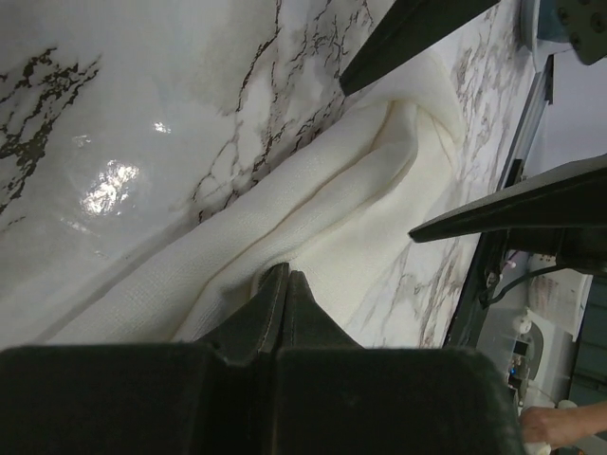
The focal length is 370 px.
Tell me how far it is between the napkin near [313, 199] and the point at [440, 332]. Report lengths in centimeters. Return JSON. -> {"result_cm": 28.0}
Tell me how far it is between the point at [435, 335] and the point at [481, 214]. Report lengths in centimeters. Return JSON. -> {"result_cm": 26.8}
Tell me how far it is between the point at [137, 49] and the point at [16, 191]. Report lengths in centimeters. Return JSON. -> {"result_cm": 4.7}
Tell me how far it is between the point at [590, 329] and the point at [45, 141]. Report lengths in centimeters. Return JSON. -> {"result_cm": 264.0}
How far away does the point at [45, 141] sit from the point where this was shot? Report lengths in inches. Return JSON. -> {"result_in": 3.3}
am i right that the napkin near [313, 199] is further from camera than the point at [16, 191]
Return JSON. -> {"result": true}
